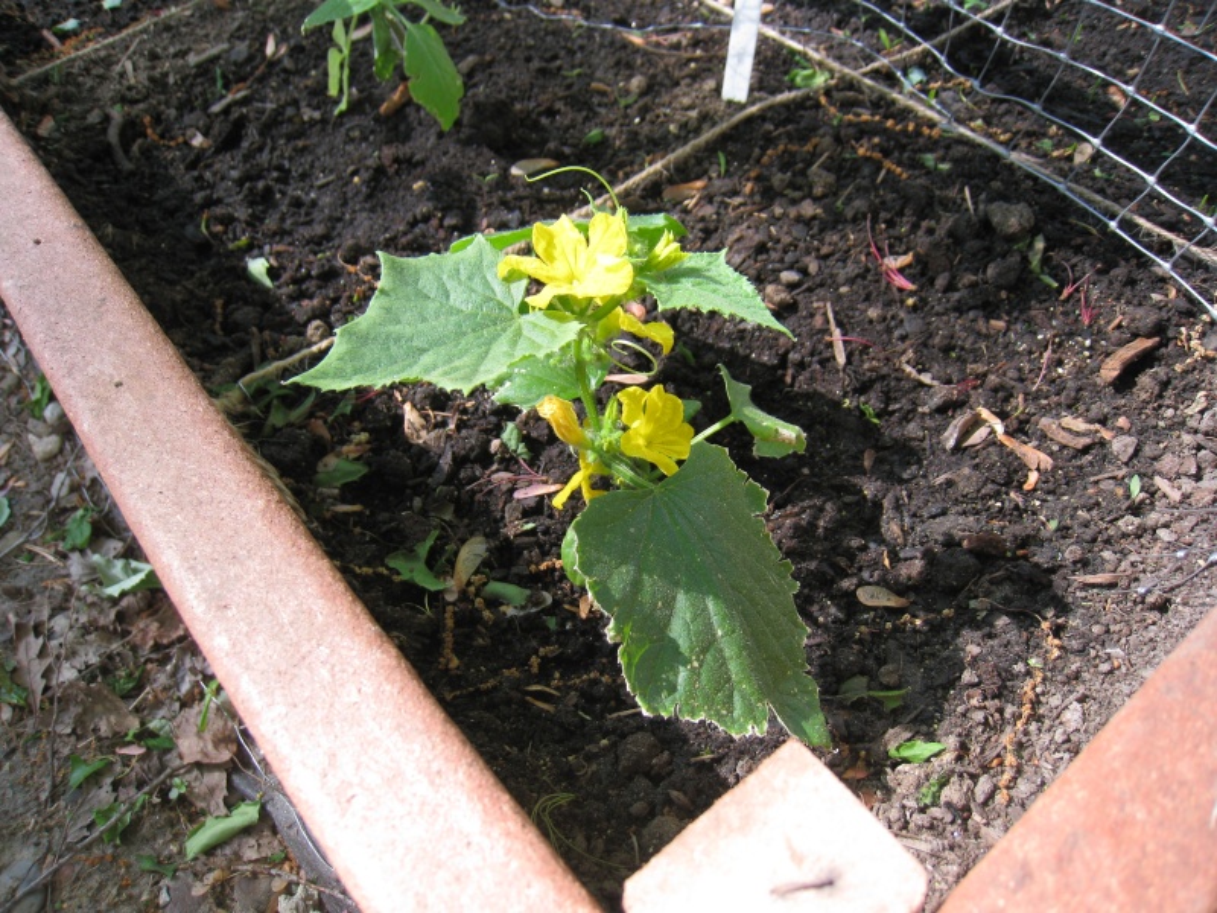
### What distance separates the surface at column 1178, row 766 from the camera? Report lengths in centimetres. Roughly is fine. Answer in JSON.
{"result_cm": 36}

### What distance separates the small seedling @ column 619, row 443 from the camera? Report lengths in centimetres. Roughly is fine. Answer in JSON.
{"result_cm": 45}

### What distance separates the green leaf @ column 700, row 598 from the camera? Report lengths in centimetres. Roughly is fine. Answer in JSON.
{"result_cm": 43}

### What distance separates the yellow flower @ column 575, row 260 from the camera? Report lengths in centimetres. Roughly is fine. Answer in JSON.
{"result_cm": 42}

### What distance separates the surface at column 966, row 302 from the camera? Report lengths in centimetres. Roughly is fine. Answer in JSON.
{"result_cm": 59}

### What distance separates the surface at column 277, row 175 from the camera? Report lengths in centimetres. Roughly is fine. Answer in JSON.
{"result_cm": 68}

